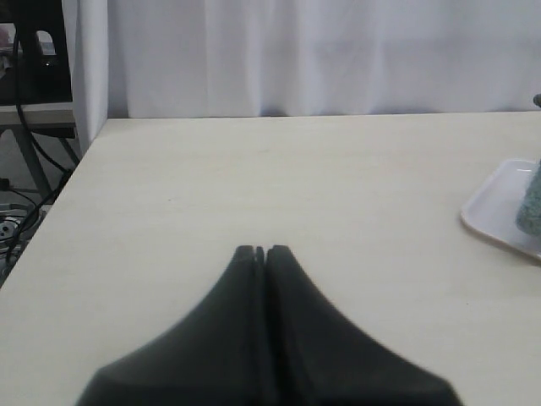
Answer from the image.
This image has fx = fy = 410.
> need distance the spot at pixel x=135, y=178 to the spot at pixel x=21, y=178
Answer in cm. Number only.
162.3
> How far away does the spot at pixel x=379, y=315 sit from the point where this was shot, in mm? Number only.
357
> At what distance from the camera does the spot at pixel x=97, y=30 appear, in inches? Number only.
22.9
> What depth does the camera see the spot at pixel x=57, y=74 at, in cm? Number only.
74.3
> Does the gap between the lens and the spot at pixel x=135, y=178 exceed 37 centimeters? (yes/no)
yes
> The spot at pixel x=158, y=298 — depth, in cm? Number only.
37.1
